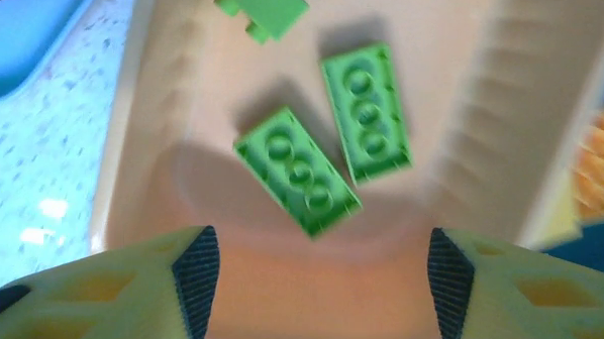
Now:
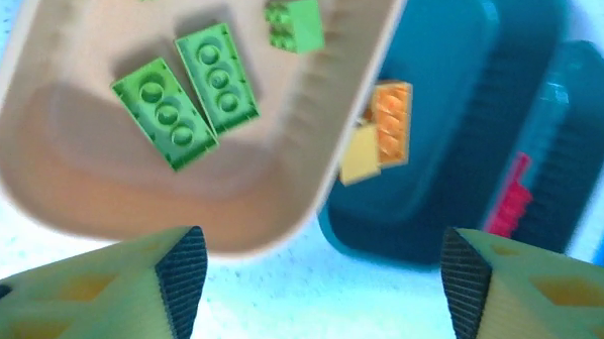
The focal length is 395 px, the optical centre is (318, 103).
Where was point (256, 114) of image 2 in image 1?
[405, 160]
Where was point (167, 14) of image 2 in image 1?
[292, 51]
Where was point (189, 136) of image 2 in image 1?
[325, 196]
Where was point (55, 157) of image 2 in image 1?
[184, 224]
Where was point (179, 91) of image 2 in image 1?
[310, 144]
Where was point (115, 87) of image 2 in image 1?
[238, 147]
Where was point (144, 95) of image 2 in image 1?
[272, 152]
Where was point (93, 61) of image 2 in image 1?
[214, 115]
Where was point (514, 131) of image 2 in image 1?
out of view
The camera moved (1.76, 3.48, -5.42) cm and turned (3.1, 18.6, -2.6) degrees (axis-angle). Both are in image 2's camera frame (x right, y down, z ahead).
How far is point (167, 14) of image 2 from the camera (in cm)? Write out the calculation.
In image 1: (292, 51)
Lens distortion: small
With the camera's turn undone = (292, 51) rotated by (-3.1, -18.6, 2.6) degrees = (158, 65)
Parallax in y = 65 - 14 = 51 px
Pixels from centre = 65 - 103 = -38 px
Depth = (focal length * move down - pixels from centre * move ahead) / parallax = (395 * 3.48 - (-38) * (-5.42)) / 51 = (1374.6 - 205.96) / 51 = 1168.64 / 51 = 22.9 cm
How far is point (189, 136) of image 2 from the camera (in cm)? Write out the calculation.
In image 1: (325, 196)
Lens distortion: small
With the camera's turn undone = (325, 196) rotated by (-3.1, -18.6, 2.6) degrees = (187, 222)
Parallax in y = 222 - 136 = 86 px
Pixels from centre = 222 - 103 = 119 px
Depth = (focal length * move down - pixels from centre * move ahead) / parallax = (395 * 3.48 - 119 * (-5.42)) / 86 = (1374.6 - (-644.98)) / 86 = 2019.58 / 86 = 23.5 cm
